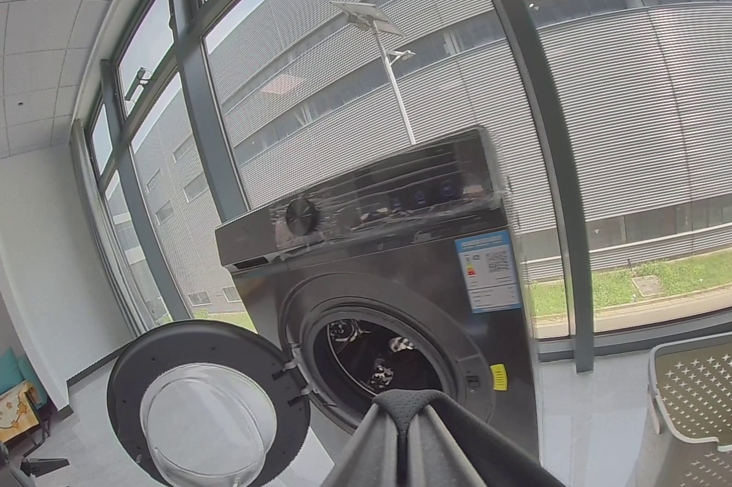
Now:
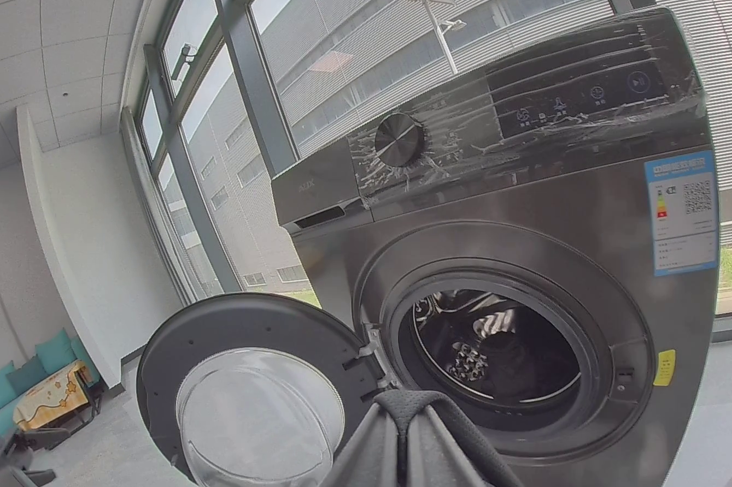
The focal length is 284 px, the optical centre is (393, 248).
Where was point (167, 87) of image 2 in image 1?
[119, 104]
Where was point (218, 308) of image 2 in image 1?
[174, 332]
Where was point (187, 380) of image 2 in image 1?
[149, 390]
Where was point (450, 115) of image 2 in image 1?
[332, 203]
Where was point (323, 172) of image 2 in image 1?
[253, 230]
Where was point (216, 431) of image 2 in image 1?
[174, 432]
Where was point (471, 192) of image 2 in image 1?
[349, 255]
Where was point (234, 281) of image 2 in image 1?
[178, 299]
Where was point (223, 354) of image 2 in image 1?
[178, 369]
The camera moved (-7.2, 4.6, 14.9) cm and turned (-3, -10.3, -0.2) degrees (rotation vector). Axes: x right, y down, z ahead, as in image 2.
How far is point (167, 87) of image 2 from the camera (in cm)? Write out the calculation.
Same point in image 1: (119, 104)
Lens distortion: too large to triangulate
Estimated depth ≈ 201.3 cm
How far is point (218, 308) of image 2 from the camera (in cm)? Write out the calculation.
Same point in image 1: (174, 332)
Lens distortion: too large to triangulate
Estimated depth ≈ 39.6 cm
